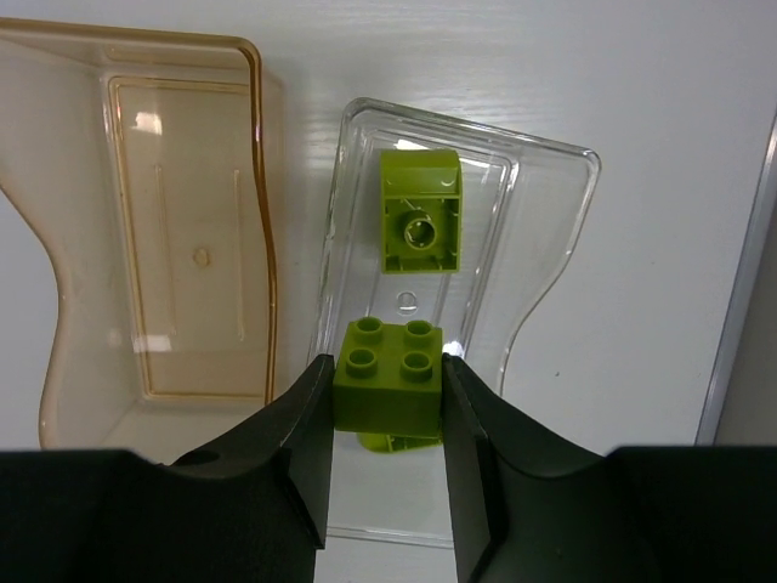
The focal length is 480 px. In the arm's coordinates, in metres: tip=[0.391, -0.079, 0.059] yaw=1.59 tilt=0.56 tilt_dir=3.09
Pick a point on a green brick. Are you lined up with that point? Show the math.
Green brick: pixel (389, 371)
Going straight down, the gripper lands at: (388, 366)
Error right in the image ≈ 0.000 m
Error up in the image ≈ 0.002 m
Image right, in the arm's axes = (cos(yaw), sin(yaw)) = (cos(1.59), sin(1.59)) = (-0.019, 1.000)
Image up, in the arm's axes = (-sin(yaw), cos(yaw)) = (-1.000, -0.019)
Move = error right · image right + error up · image up = 0.000 · (-0.019, 1.000) + 0.002 · (-1.000, -0.019) = (-0.002, 0.000) m
Target = tip + move = (0.391, -0.079) + (-0.002, 0.000) = (0.389, -0.079) m
Length of the move = √((-0.002)² + 0.000²) = 0.002 m
Lined up (within 0.02 m)? 0.002 < 0.02, so yes
